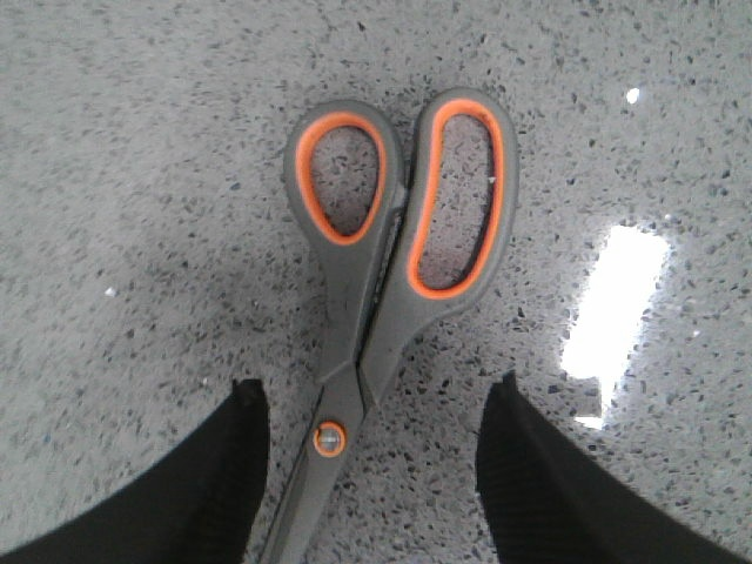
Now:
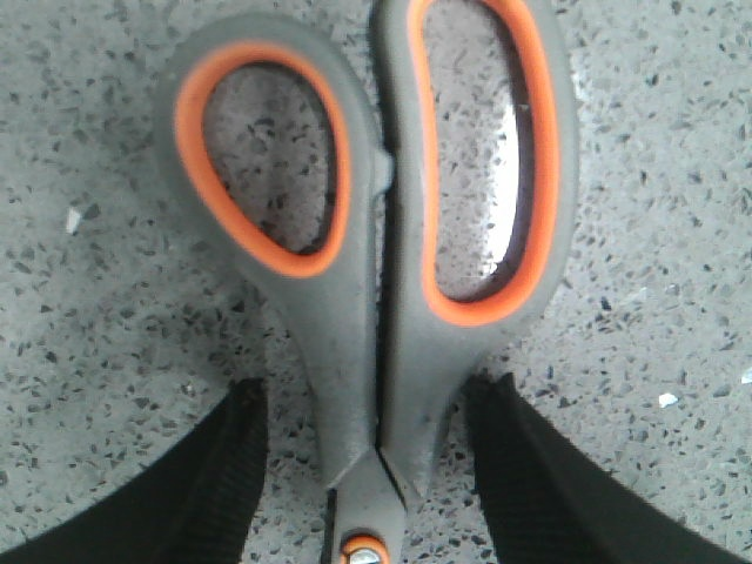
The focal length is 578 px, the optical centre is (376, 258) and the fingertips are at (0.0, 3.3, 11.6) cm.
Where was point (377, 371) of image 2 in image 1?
[369, 316]
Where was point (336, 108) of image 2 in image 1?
[382, 155]
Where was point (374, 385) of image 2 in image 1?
[364, 323]
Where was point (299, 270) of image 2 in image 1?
[337, 240]
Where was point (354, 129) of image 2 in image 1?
[390, 169]
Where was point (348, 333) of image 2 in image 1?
[357, 284]
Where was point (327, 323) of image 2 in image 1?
[346, 275]
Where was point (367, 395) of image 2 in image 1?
[358, 326]
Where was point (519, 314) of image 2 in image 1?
[460, 297]
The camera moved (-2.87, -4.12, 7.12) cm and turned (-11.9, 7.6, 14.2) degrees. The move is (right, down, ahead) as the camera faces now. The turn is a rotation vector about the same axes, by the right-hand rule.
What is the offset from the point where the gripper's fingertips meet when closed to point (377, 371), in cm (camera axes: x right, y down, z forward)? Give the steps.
In image 1: (369, 316)
Lens distortion: small
Corrected for the turn = (369, 316) rotated by (11.9, -7.6, -14.2) degrees = (292, 206)
Disparity in y = 206 - 371 = -165 px
Pixels from centre = 206 - 258 = -52 px
Depth = (focal length * move down - pixels from centre * move ahead) / disparity = (578 * (-4.12) - (-52) * 7.12) / (-165) = (-2381.36 - (-370.24)) / (-165) = -2011.12 / (-165) = 12.2 cm
Right of the camera = (x - centre x) * depth / focal length = (377 - 376) * 12.2 / 578 = 0.0 cm
Down from the camera = (y - centre y) * depth / focal length = (371 - 258) * 12.2 / 578 = 2.4 cm
From the fingertips = (right, down, depth) - fingertips = (0.0, 2.4, 12.2) - (0.0, 3.3, 11.6) = (0.0, -0.9, 0.6) cm
Is that point where the fingertips would close? maybe
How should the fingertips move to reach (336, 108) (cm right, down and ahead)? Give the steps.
In image 1: (382, 155)
Lens distortion: small
Corrected for the turn = (382, 155) rotated by (11.9, -7.6, -14.2) degrees = (260, 35)
Disparity in x = 260 - 336 = -76 px
Pixels from centre = 260 - 376 = -116 px
Depth = (focal length * move right - pixels from centre * move ahead) / disparity = (578 * (-2.87) - (-116) * 7.12) / (-76) = (-1658.86 - (-825.92)) / (-76) = -832.94 / (-76) = 11.0 cm
Right of the camera = (x - centre x) * depth / focal length = (336 - 376) * 11.0 / 578 = -0.8 cm
Down from the camera = (y - centre y) * depth / focal length = (108 - 258) * 11.0 / 578 = -2.9 cm
From the fingertips = (right, down, depth) - fingertips = (-0.8, -2.9, 11.0) - (0.0, 3.3, 11.6) = (-0.8, -6.2, -0.6) cm
Is that point where the fingertips would close? no
